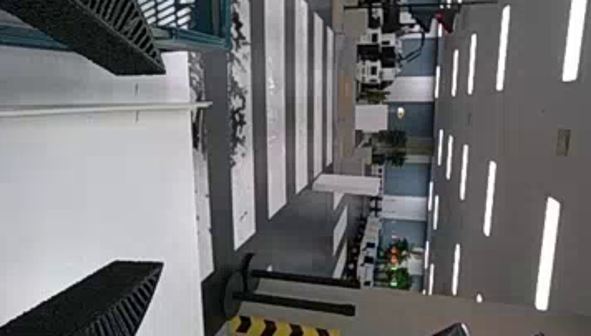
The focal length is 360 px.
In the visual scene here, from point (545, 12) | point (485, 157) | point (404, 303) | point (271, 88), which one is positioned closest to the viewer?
point (404, 303)

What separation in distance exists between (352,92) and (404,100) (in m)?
6.334

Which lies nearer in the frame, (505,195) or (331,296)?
(331,296)

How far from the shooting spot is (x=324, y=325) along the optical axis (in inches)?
101.72

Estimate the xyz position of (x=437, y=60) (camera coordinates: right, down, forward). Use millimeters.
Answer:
(5070, -3833, 12866)

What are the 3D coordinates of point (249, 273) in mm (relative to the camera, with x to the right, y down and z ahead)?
(-364, 842, 2865)

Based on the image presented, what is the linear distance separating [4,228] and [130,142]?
0.191m

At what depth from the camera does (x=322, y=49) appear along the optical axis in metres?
5.363

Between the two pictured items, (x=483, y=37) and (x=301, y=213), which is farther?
(x=483, y=37)

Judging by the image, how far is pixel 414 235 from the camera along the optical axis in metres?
13.864

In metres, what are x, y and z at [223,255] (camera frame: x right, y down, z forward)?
(-0.494, 0.598, 2.459)

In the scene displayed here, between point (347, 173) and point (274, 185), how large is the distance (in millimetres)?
4160

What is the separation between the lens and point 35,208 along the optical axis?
1.204 feet

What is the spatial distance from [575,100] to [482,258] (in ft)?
12.091

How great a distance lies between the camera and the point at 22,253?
1.164 feet

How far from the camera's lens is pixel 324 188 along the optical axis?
515.1 cm

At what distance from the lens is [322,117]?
5.578 meters

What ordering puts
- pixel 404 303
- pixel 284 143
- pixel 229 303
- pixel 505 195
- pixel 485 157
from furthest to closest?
1. pixel 485 157
2. pixel 505 195
3. pixel 284 143
4. pixel 404 303
5. pixel 229 303

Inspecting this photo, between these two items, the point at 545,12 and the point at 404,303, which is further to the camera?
the point at 545,12

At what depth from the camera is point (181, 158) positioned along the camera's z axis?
61.5cm

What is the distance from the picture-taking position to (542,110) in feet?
13.283

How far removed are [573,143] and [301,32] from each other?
2964 millimetres

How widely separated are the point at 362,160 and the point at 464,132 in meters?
2.528
